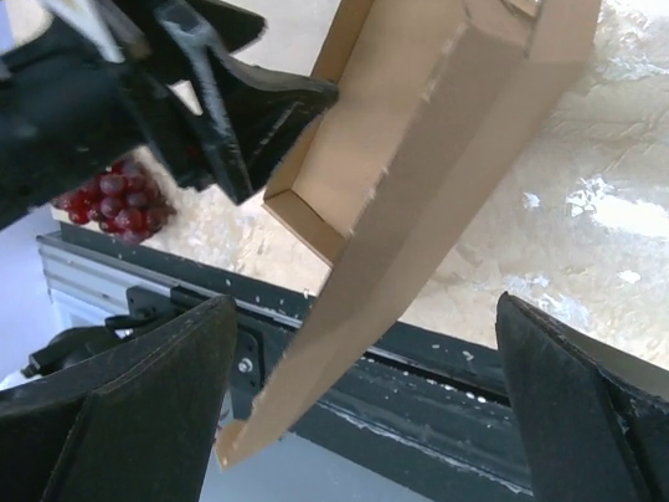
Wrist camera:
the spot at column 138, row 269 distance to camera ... 56.5cm
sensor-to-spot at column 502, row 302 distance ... 14.2cm
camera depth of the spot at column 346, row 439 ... 43.3cm
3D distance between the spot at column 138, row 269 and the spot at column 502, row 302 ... 50.1cm
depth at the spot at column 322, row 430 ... 44.9cm
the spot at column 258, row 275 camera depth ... 44.7cm
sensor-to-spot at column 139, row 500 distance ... 9.0cm
